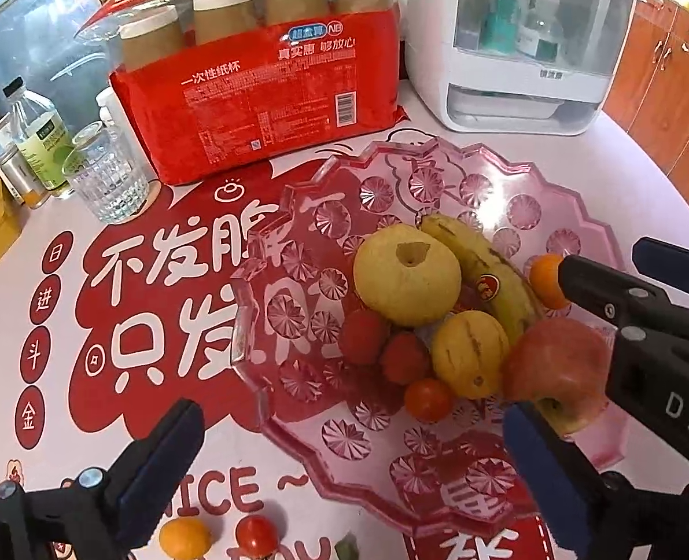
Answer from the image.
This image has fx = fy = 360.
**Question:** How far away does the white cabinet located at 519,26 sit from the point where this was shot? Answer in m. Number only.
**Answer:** 0.27

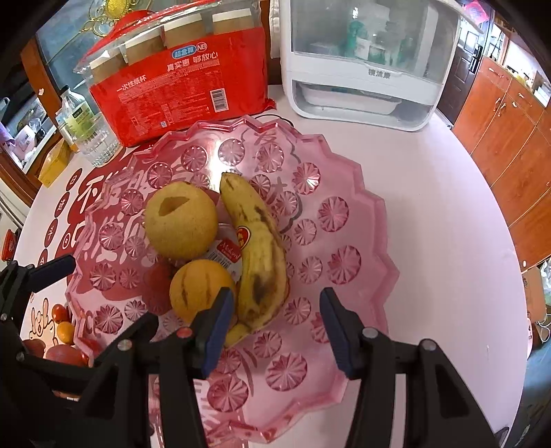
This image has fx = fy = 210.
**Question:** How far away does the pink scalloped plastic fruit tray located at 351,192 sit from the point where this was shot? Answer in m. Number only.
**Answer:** 0.15

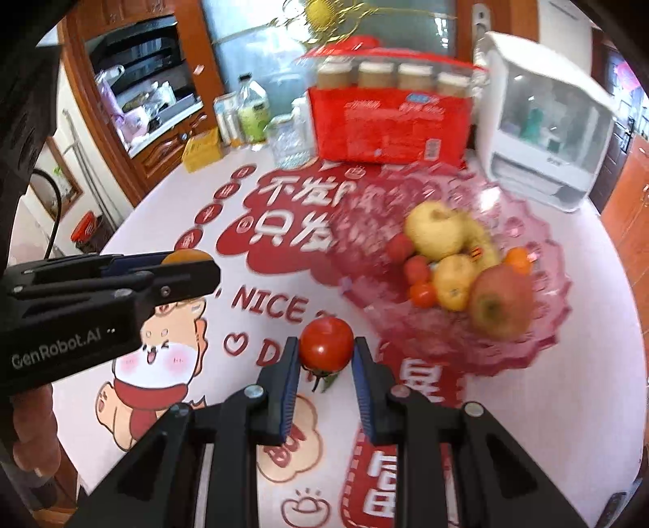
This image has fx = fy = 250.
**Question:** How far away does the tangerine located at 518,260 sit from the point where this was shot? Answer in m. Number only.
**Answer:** 0.20

